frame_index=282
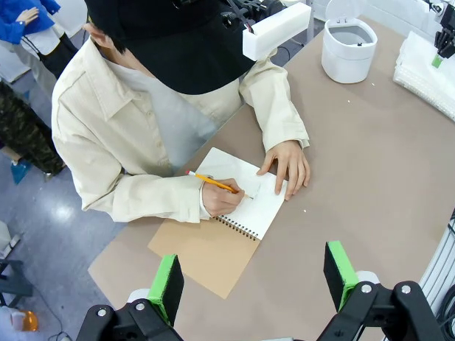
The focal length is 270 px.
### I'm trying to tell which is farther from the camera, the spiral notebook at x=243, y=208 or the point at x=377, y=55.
The point at x=377, y=55 is farther.

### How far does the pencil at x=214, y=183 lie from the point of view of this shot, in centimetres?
51.4 cm from the camera.

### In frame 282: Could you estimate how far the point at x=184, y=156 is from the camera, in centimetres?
I'd say 68.7 cm.

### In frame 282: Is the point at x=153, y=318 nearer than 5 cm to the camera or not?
No

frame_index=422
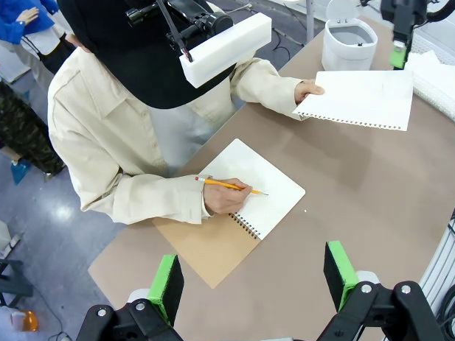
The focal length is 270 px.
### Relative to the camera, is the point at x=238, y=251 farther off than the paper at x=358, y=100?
Yes

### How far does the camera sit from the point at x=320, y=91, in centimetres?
Its depth is about 48.4 cm.

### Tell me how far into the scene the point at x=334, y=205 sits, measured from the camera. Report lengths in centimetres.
52.9 cm, roughly.

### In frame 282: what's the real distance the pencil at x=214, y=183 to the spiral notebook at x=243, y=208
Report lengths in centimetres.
The distance is about 9.2 cm.

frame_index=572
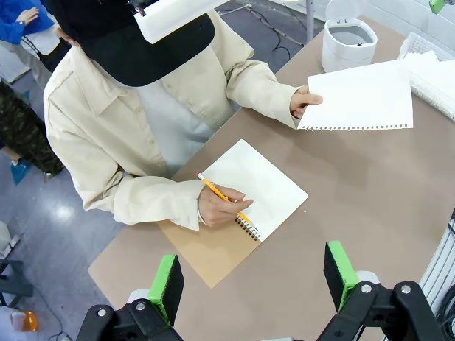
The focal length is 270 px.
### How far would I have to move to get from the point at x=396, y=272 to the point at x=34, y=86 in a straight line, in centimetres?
My estimate is 340.4 cm.

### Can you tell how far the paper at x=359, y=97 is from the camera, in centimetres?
Approximately 42.4 cm.

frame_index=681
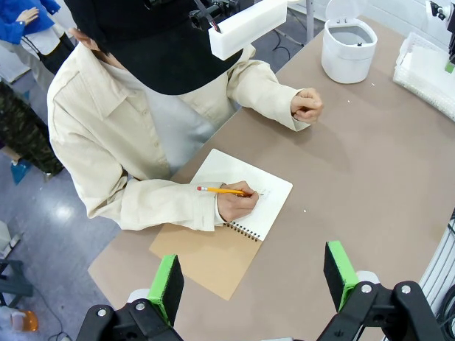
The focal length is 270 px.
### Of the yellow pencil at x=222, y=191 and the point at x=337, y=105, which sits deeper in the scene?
That would be the point at x=337, y=105.

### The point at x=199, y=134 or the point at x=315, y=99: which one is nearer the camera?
Pretty sure it's the point at x=315, y=99.

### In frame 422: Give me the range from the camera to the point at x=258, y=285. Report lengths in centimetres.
Depth: 48.9 cm.

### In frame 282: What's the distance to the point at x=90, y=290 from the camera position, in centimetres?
137.5 cm or so.

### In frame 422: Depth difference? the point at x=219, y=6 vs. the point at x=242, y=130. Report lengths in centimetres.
That's about 174.8 cm.

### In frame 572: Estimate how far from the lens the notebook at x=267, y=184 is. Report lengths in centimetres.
Somewhere near 57.4 cm.

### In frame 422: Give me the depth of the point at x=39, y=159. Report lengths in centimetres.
158.9 cm, roughly.

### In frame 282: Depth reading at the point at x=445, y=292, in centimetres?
The point at x=445, y=292 sits about 49.7 cm away.

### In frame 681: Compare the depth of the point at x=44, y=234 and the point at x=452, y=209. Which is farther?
I think the point at x=44, y=234.

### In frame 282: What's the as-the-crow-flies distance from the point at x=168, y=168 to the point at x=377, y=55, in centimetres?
About 70.5 cm, straight-line.

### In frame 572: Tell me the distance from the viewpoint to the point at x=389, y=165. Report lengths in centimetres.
It's about 54.1 cm away.

